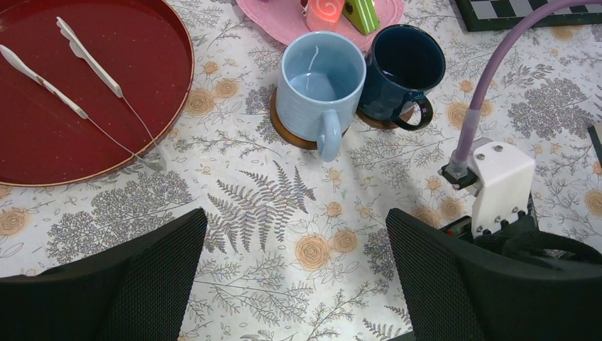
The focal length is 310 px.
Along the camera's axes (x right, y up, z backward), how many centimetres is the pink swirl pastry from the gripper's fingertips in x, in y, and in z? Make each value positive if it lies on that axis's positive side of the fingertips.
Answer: (3.0, 22.9, -27.0)
